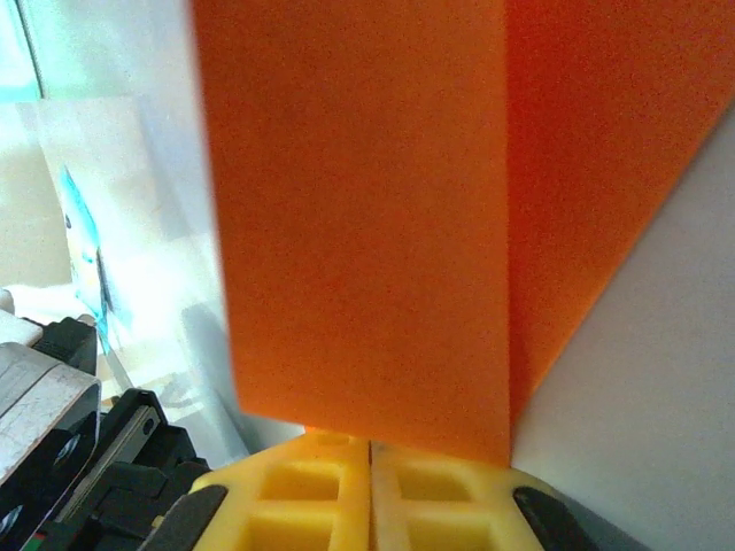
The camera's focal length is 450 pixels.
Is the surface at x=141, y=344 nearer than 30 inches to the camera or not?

yep

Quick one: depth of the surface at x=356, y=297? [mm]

68 millimetres

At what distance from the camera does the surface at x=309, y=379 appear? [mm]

75 millimetres

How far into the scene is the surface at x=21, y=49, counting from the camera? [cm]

34.9 centimetres

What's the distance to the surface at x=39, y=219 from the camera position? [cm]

58.0 centimetres

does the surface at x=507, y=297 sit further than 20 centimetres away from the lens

nope

